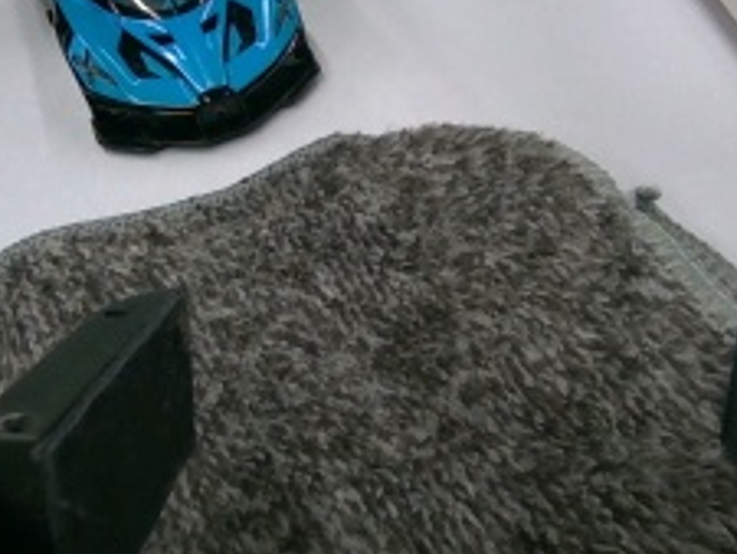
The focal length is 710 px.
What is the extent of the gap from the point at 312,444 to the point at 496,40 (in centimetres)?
15.2

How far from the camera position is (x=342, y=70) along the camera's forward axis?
21.9 centimetres

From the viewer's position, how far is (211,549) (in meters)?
0.112

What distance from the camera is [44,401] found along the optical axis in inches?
2.72

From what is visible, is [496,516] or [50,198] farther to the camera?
[50,198]

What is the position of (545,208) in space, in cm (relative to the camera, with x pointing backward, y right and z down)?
(-15.2, 3.8, -1.5)

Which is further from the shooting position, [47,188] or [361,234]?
[47,188]

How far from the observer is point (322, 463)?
4.82 inches

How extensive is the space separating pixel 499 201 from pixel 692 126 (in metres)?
0.079

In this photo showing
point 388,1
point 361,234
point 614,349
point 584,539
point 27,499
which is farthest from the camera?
point 388,1

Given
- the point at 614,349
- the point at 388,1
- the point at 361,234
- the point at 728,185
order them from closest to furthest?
1. the point at 614,349
2. the point at 361,234
3. the point at 728,185
4. the point at 388,1

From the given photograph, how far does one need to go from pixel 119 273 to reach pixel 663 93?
15.8 centimetres

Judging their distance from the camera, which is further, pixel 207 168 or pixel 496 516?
pixel 207 168

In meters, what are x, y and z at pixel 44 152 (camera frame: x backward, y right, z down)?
(-0.204, -0.092, -0.035)

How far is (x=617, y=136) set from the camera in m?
0.196

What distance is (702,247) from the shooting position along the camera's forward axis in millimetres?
164

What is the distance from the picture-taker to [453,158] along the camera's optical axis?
164 mm

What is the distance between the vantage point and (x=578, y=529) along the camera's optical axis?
111mm

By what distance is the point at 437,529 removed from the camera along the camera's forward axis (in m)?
0.114

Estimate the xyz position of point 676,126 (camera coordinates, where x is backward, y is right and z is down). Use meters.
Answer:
(-0.197, 0.086, -0.042)

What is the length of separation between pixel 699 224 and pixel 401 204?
78 millimetres

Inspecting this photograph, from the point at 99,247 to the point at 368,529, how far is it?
0.086 metres

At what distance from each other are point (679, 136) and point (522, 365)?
0.327 feet
